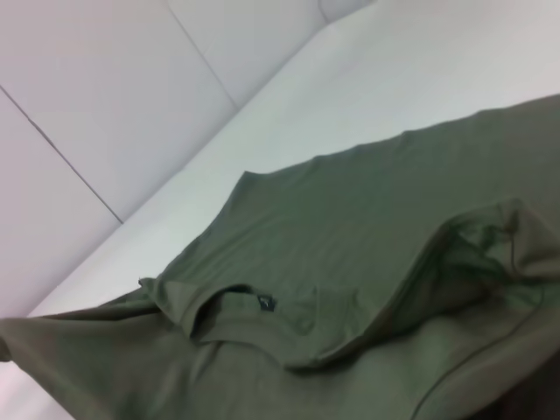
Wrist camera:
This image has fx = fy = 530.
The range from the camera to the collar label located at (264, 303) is four hundred fifty-five millimetres.
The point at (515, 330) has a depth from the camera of three hundred two millimetres.
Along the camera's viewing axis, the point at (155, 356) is four hundred seventy-two millimetres out.
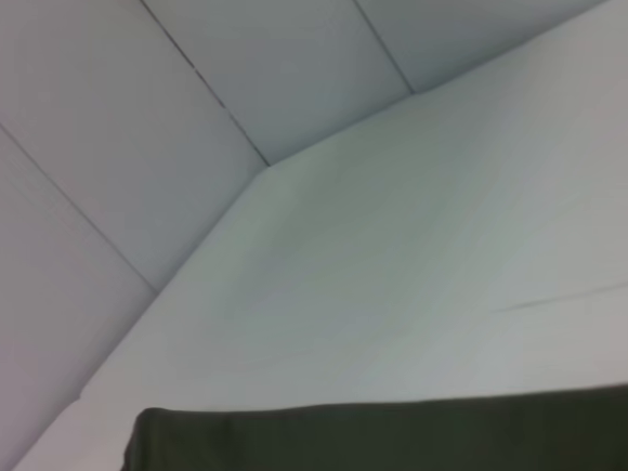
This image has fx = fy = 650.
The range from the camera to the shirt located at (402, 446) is four hundred thirty-eight millimetres.
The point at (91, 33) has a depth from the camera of one thousand one hundred twenty-four millimetres.
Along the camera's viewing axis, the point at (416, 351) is five hundred seventeen millimetres out.
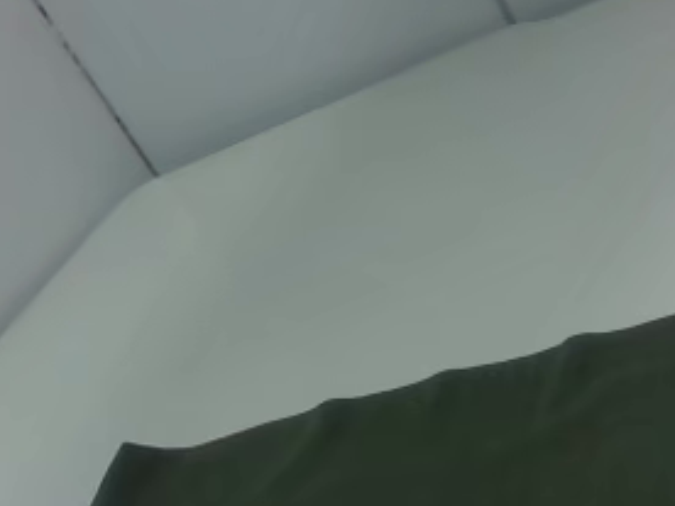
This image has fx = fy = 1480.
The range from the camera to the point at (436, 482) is five hundred eighty-seven millimetres.
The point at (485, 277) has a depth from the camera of seven hundred thirty millimetres.
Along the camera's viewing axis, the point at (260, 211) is one thousand twenty-six millimetres out.
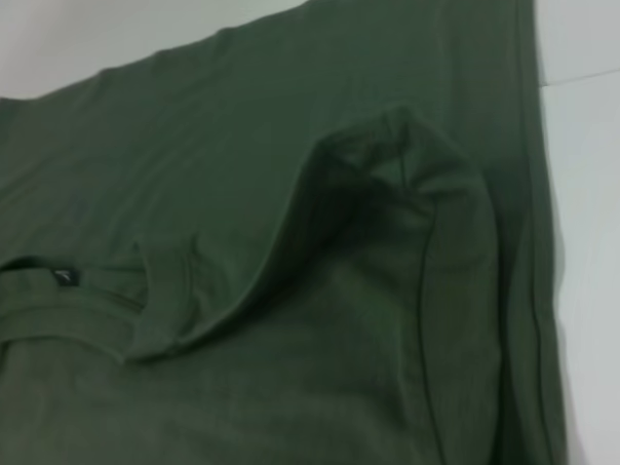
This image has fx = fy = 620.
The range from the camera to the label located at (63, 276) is four hundred twelve millimetres.
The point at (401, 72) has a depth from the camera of three hundred ninety-three millimetres.
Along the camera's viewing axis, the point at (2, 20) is nine hundred twenty-eight millimetres out.
